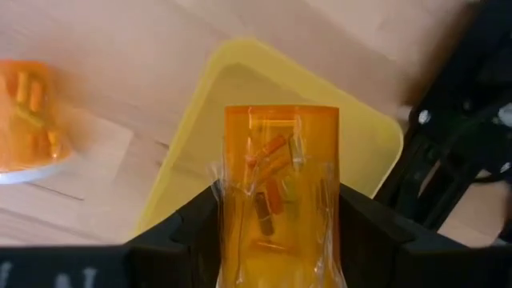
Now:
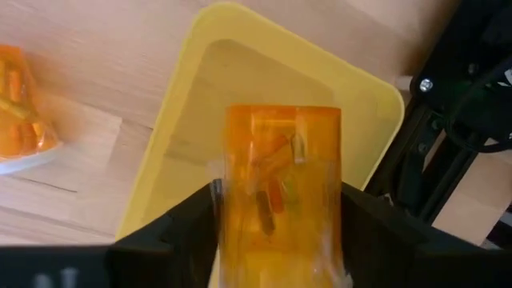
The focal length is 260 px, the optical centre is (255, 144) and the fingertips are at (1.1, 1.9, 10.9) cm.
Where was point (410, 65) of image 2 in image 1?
[409, 97]
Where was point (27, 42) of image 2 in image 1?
[52, 56]
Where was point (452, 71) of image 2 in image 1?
[449, 105]
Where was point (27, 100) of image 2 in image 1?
[46, 110]
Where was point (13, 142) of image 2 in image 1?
[28, 150]
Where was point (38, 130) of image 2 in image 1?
[52, 139]
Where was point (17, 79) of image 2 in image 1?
[38, 90]
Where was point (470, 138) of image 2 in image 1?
[464, 168]
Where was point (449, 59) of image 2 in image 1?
[446, 95]
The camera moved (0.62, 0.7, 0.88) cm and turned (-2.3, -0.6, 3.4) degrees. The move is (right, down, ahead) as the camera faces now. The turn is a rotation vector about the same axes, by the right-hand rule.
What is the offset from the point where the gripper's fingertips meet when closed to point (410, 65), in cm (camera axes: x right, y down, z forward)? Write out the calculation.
In image 1: (409, 97)
Lens distortion: small
With the camera's turn undone = (409, 97) rotated by (2.3, 0.6, -3.4) degrees = (411, 77)
Disparity in y = 77 − 65 = 12 px
Pixels from centre = 77 − 144 = -67 px
Depth = (focal length × move down − pixels from centre × move ahead) ÷ disparity = (260 × 0.7 − (-67) × 0.88) ÷ 12 = (182 − (-58.96)) ÷ 12 = 240.96 ÷ 12 = 20.1 cm
Right of the camera = (x − centre x) × depth ÷ focal length = (410 − 255) × 20.1 ÷ 260 = 12.0 cm
Down from the camera = (y − centre y) × depth ÷ focal length = (65 − 144) × 20.1 ÷ 260 = -6.1 cm
From the fingertips = (right, down, depth) − fingertips = (12.0, -6.1, 20.1) − (1.1, 1.9, 10.9) = (10.9, -8.0, 9.2) cm
Would closing now pinch that exact spot? no
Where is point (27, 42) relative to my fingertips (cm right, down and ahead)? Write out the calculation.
In image 1: (52, 56)
Lens distortion: small
With the camera's turn undone = (52, 56) rotated by (2.3, 0.6, -3.4) degrees = (48, 57)
Disparity in x = 48 − 27 = 21 px
Pixels from centre = 48 − 255 = -207 px
Depth = (focal length × move right − pixels from centre × move ahead) ÷ disparity = (260 × 0.62 − (-207) × 0.88) ÷ 21 = (161.2 − (-182.16)) ÷ 21 = 343.36 ÷ 21 = 16.4 cm
Right of the camera ≈ -14.6 cm
Down from the camera ≈ -6.5 cm
From the fingertips = (right, down, depth) − fingertips = (-14.6, -6.5, 16.4) − (1.1, 1.9, 10.9) = (-15.7, -8.4, 5.5) cm
Would closing now pinch that exact spot? no
